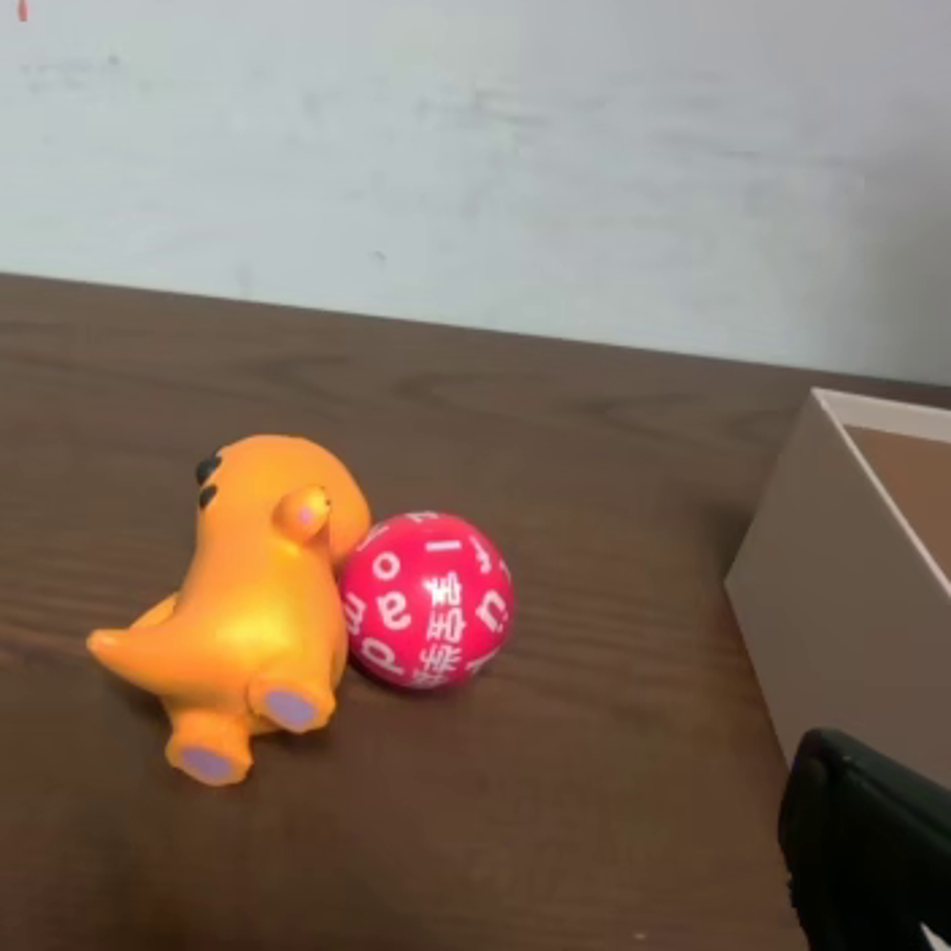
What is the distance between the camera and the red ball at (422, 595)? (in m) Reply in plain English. I'd estimate 0.291 metres.
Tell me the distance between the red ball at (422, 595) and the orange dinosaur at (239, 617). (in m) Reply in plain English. It's about 0.066 metres.
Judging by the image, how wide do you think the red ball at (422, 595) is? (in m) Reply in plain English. 0.056 metres, roughly.
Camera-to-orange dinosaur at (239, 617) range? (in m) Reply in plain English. Around 0.258 metres.
